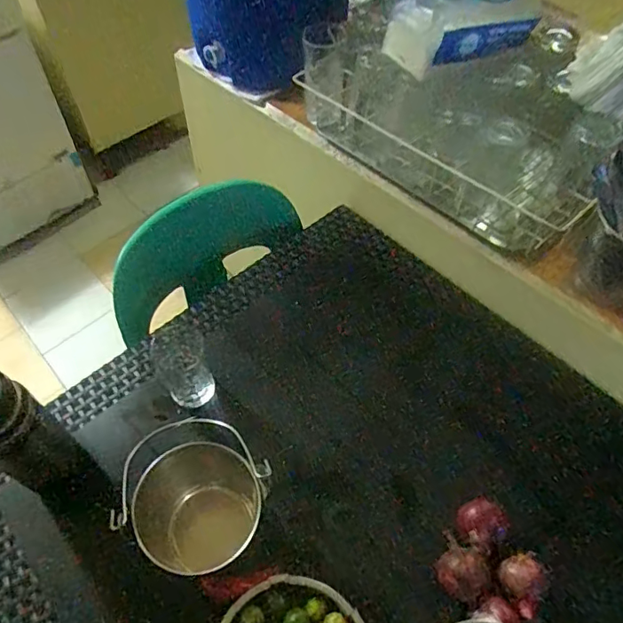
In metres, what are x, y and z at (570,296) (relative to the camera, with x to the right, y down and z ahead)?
(0.364, -0.021, 0.782)

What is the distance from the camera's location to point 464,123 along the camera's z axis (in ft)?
2.536

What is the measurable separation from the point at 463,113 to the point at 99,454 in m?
0.707

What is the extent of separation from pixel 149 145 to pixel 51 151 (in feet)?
1.233

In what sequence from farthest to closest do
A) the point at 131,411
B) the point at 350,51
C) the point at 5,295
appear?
1. the point at 5,295
2. the point at 350,51
3. the point at 131,411

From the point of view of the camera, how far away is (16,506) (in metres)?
0.660

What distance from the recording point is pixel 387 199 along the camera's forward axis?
950mm

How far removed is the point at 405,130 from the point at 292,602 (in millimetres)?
663

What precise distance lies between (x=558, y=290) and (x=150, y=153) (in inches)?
70.58

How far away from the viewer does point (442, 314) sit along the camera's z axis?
0.867 meters

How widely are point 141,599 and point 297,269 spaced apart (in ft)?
1.745

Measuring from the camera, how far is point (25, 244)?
6.447 feet

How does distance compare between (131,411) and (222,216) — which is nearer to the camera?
(131,411)

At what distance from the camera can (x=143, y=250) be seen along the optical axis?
2.786 feet

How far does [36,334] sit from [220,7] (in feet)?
4.156

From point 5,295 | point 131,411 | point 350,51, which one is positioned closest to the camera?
point 131,411

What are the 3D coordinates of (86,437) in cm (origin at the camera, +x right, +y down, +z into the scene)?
(-31.9, 17.9, 72.6)

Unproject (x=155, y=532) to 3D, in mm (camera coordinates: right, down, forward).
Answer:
(-200, 282, 663)

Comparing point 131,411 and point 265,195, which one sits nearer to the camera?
point 131,411

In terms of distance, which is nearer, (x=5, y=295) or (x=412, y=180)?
(x=412, y=180)

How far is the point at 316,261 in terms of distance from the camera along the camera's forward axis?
0.904 meters

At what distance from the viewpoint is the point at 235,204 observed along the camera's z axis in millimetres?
898

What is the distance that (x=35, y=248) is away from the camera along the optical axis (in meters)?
1.920
